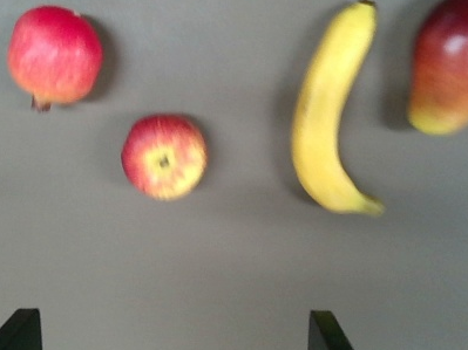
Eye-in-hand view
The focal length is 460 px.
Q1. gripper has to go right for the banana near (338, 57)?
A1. Yep

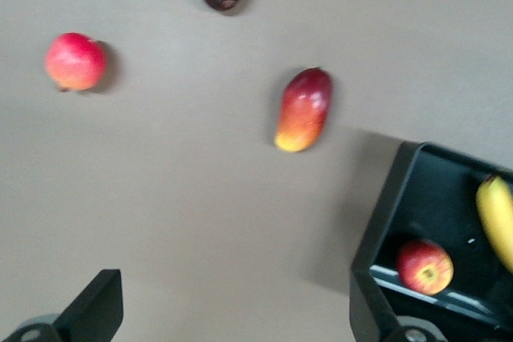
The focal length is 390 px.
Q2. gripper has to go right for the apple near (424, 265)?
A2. Yep

